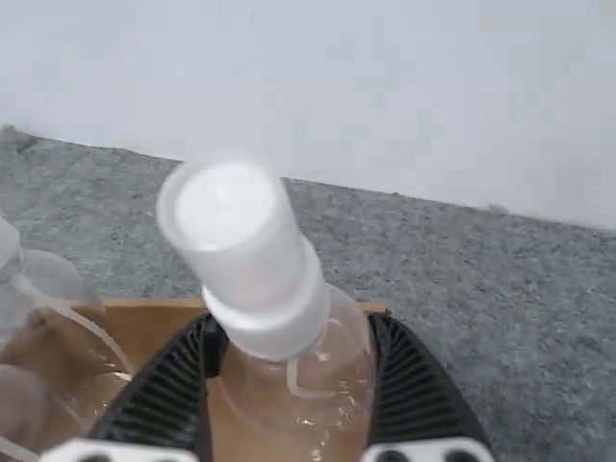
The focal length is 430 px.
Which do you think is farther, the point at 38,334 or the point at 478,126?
the point at 478,126

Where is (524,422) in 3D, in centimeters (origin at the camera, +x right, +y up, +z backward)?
(9.5, -8.7, -20.0)

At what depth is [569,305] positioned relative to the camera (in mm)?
245

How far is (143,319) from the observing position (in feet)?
0.629

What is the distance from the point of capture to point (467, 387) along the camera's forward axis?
212 millimetres

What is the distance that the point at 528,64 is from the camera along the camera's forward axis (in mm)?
233

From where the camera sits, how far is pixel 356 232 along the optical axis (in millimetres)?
291

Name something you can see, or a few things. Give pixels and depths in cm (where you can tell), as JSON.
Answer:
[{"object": "cardboard box", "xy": [144, 322], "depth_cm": 19.3}, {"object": "capped bottle", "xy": [274, 298]}]

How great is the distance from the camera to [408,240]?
0.285m

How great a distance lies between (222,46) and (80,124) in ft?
0.509

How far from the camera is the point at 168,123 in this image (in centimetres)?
33.3

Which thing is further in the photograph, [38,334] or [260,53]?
[260,53]

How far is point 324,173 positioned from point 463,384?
176 millimetres

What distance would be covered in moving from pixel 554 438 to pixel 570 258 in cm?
11.8

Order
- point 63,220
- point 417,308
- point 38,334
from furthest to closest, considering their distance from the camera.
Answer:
1. point 63,220
2. point 417,308
3. point 38,334

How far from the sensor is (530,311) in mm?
243

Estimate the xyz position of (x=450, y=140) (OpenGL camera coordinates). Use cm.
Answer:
(8.5, 5.8, -27.5)

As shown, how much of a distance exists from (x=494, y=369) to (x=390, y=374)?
5.75 inches
